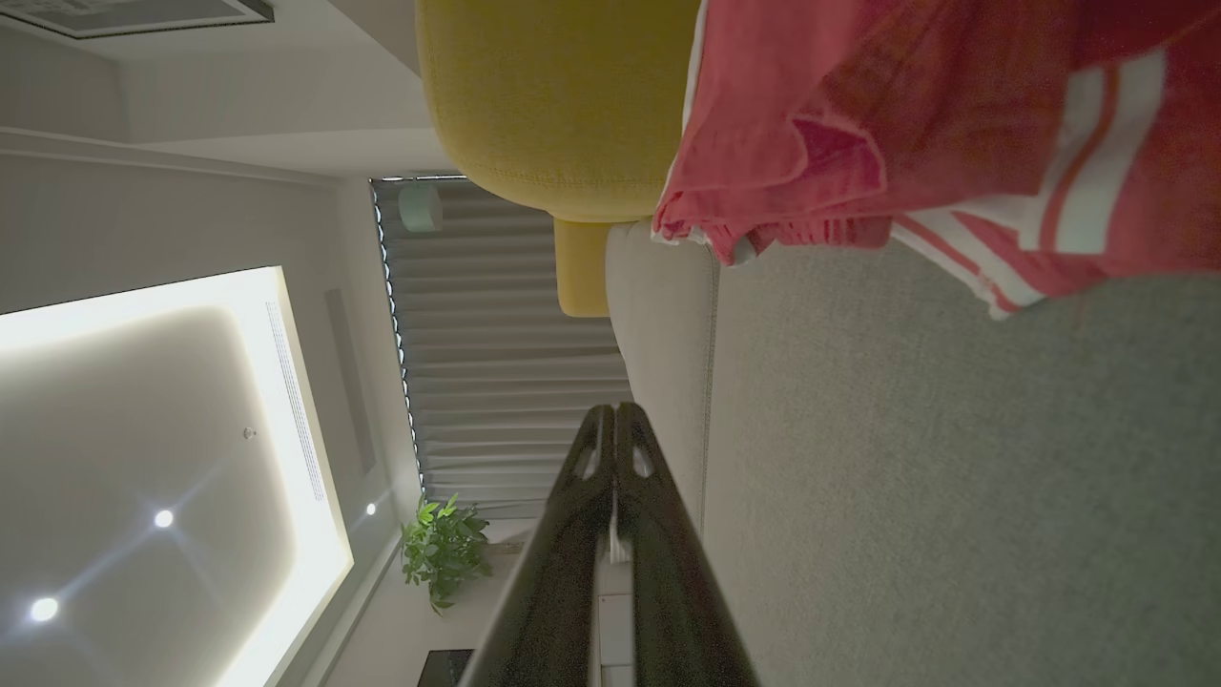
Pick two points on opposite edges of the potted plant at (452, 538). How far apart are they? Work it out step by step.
Real size ~ 69.5 cm
Endpoints: (406, 575), (478, 518)
Apparent size = sqrt((478 - 406)**2 + (575 - 518)**2) = 92 px
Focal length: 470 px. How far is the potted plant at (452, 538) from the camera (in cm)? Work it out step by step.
Distance from the camera = focal length * real size / apparent size = 470 * 69.5 / 92 = 355.1 cm
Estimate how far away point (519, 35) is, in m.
0.446
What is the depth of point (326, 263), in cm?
340.6
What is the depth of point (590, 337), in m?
3.967
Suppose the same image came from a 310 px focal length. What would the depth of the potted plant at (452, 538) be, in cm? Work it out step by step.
Distance from the camera = focal length * real size / apparent size = 310 * 69.5 / 92 = 234.2 cm
